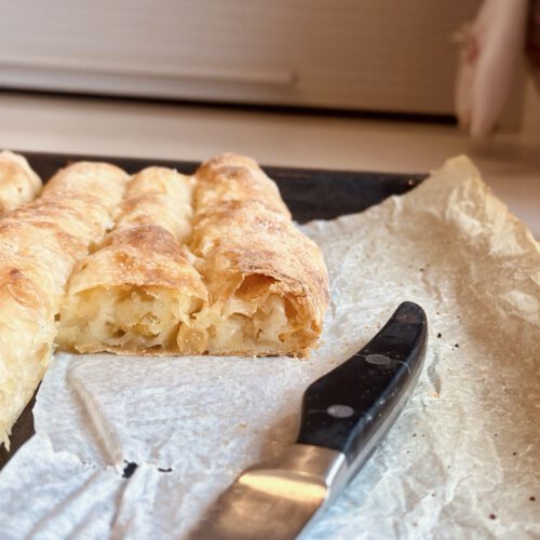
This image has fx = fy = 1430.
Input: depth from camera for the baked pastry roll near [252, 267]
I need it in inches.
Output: 27.3in
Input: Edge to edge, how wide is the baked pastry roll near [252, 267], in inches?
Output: 2.3in
